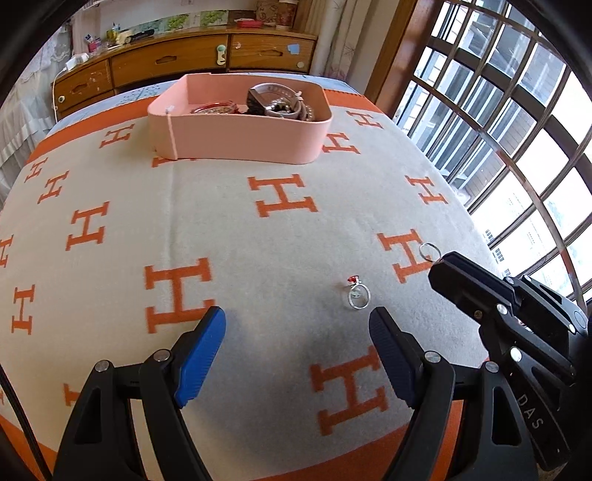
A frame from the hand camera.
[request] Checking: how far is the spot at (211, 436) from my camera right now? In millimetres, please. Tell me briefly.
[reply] The depth of the spot at (211, 436) is 87 mm.
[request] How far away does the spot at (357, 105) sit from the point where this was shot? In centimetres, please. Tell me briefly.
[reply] The distance from the camera to the spot at (357, 105) is 32.1 cm.
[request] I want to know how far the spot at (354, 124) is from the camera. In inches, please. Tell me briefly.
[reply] Seen from the camera, the spot at (354, 124) lies at a depth of 10.7 in.
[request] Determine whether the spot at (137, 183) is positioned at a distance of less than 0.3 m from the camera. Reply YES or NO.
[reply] YES.
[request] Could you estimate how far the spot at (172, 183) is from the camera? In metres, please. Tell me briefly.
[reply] Relative to the camera, the spot at (172, 183) sits at a depth of 0.167 m.
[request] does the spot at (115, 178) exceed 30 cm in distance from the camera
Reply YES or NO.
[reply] NO.
